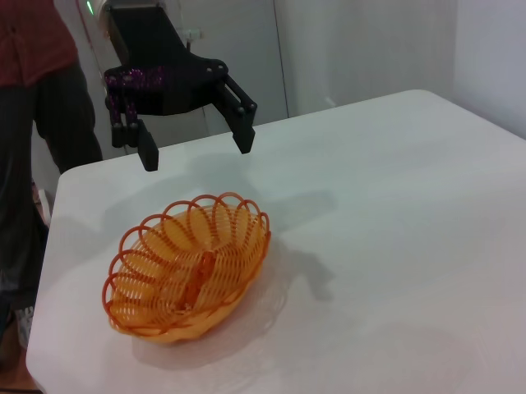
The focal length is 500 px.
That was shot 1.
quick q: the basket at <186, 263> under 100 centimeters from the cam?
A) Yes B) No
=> A
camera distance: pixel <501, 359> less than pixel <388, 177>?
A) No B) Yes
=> B
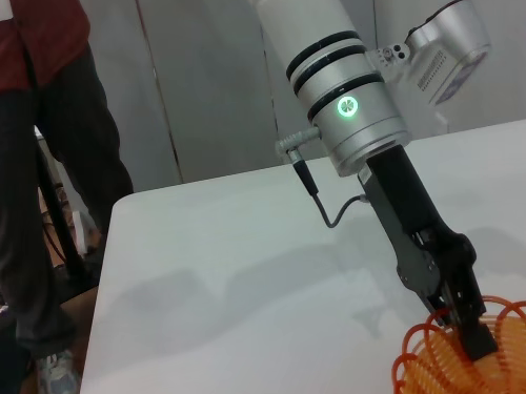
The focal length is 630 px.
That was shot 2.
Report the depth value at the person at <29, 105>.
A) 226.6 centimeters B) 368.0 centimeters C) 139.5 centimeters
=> C
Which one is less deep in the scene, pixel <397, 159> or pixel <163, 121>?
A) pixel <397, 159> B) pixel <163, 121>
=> A
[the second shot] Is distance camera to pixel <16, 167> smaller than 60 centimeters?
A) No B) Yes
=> A
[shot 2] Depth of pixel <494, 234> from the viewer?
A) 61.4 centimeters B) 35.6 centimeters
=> A
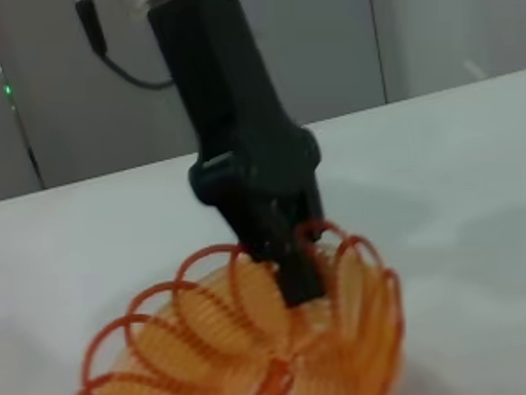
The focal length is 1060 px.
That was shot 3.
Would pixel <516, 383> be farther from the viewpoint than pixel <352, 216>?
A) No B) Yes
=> A
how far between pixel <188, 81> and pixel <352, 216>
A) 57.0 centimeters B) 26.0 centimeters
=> B
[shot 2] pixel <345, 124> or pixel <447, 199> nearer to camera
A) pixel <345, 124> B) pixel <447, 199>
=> A
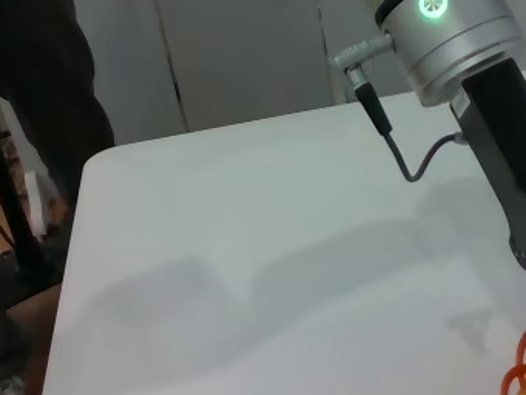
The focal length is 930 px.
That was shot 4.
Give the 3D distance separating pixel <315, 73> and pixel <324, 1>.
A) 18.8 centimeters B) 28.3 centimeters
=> A
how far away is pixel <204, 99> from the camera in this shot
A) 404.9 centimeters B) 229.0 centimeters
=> B
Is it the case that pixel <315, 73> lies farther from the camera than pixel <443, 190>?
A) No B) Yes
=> B
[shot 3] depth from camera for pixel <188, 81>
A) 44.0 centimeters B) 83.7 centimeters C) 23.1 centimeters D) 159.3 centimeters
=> A
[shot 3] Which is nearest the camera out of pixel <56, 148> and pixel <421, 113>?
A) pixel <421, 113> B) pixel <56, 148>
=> A
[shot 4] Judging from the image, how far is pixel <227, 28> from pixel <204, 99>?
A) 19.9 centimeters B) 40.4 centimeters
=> A
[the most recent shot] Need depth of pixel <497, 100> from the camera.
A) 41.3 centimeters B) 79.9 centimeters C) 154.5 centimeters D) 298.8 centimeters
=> A
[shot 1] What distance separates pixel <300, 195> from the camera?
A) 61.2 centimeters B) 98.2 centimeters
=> A
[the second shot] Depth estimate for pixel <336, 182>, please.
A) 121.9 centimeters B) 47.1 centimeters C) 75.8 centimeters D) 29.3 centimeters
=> C
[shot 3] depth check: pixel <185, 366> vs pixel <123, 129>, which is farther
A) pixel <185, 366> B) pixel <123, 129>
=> B
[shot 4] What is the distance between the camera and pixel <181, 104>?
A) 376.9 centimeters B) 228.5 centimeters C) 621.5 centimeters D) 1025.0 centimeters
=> B
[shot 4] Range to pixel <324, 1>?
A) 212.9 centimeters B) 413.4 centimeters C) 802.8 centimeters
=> A
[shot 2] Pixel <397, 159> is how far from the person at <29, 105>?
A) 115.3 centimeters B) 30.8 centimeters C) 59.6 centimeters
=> A
